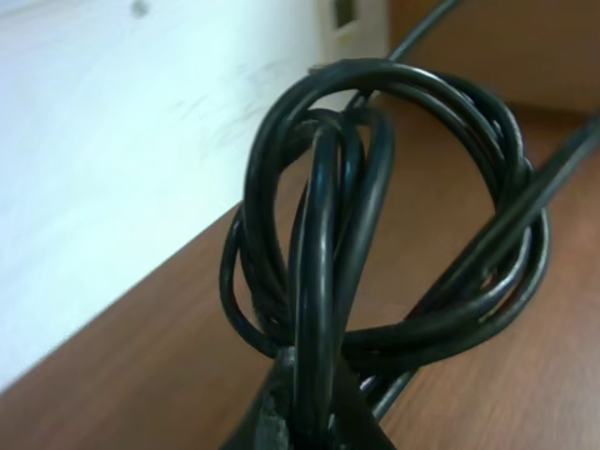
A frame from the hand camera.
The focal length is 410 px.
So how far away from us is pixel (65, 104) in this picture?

475 mm

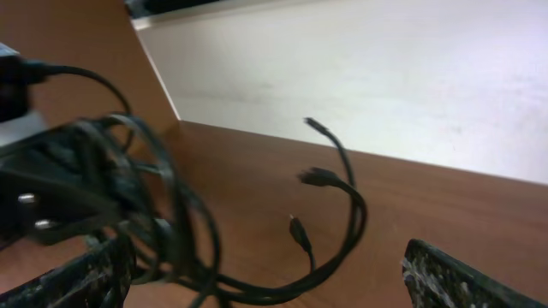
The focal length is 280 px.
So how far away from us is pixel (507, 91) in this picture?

458 mm

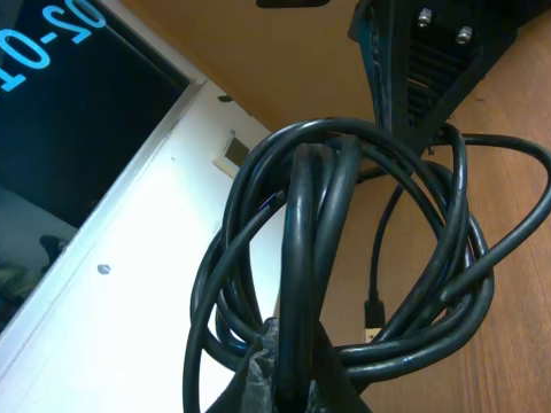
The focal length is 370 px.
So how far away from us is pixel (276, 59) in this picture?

901 mm

